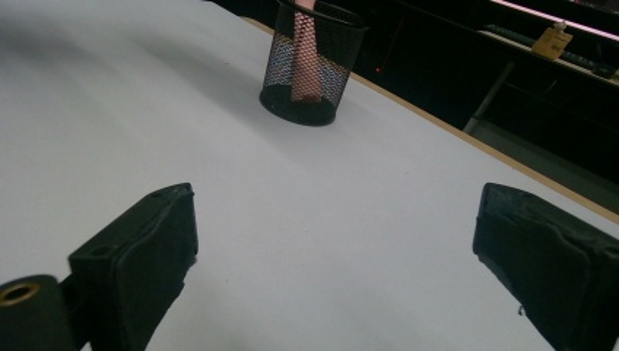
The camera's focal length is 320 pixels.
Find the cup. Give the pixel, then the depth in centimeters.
[314, 62], 28.0 cm
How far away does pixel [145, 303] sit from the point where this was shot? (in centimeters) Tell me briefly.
It's roughly 6.5 cm from the lens.
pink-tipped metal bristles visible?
no
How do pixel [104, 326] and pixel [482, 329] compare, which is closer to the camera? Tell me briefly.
Pixel [104, 326], it seems.
